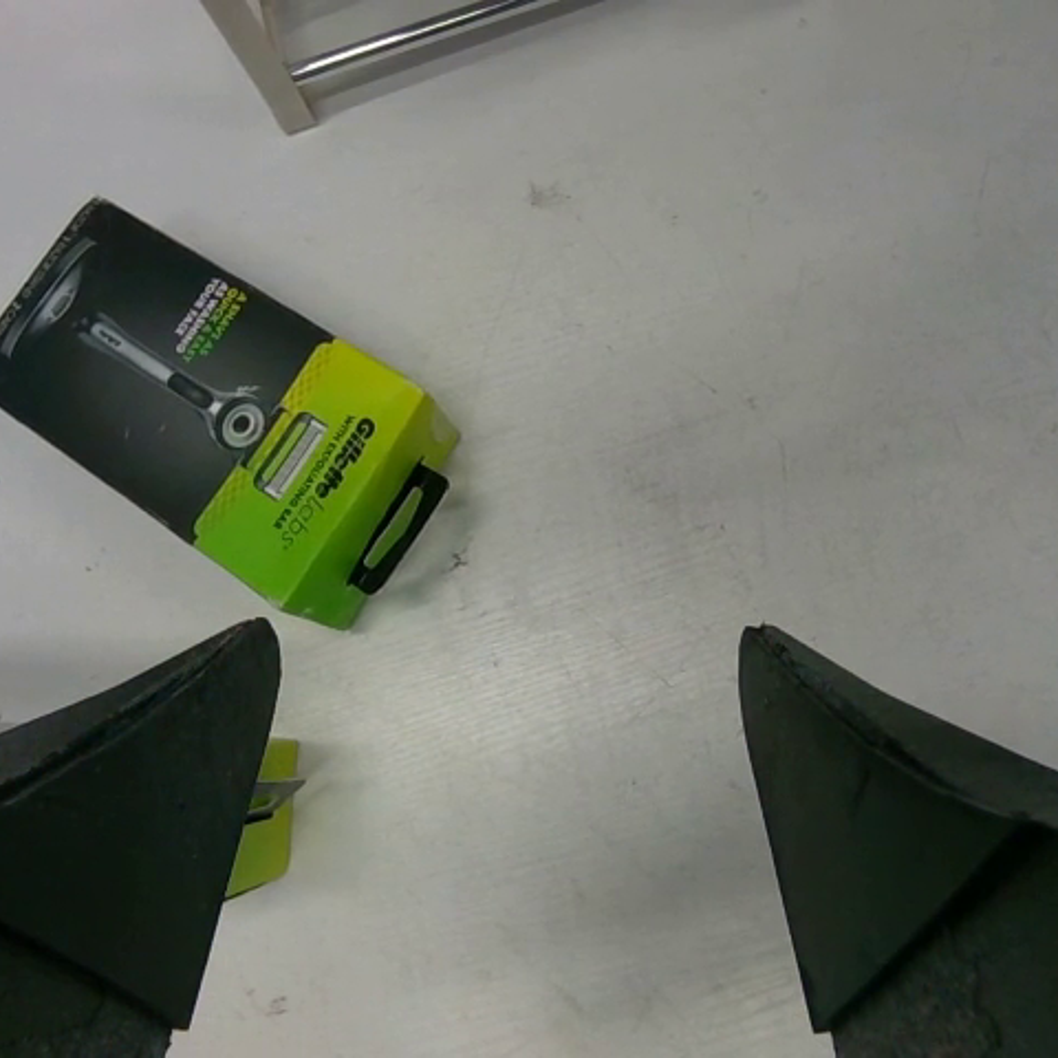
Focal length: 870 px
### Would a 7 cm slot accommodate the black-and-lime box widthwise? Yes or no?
No

